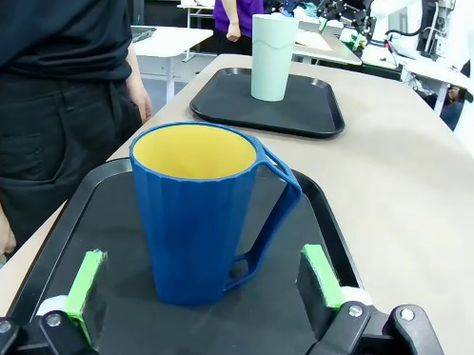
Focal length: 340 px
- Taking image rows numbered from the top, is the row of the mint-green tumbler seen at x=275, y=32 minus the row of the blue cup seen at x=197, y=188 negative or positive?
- Negative
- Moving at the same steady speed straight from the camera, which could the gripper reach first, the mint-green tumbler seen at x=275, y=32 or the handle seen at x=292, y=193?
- The handle
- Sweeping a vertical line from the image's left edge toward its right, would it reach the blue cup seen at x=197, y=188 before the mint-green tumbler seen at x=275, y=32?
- Yes
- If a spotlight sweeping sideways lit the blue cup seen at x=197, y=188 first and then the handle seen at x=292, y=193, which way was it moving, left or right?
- Right
